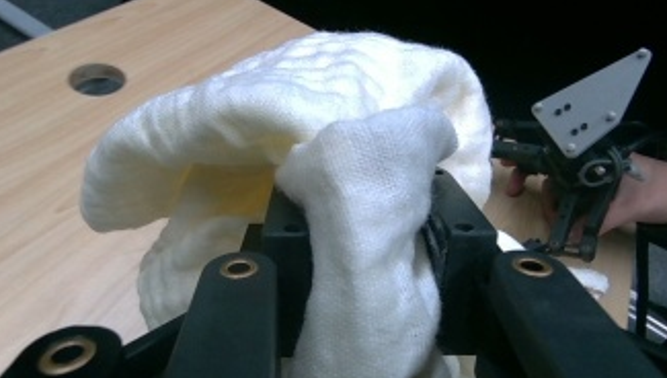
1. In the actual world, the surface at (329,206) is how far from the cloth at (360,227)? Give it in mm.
7mm
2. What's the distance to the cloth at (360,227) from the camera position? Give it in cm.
7.8cm
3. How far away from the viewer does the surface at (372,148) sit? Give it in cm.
8.0cm
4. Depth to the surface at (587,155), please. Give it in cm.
33.7cm
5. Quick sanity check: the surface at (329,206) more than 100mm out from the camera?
No
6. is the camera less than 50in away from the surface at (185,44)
Yes
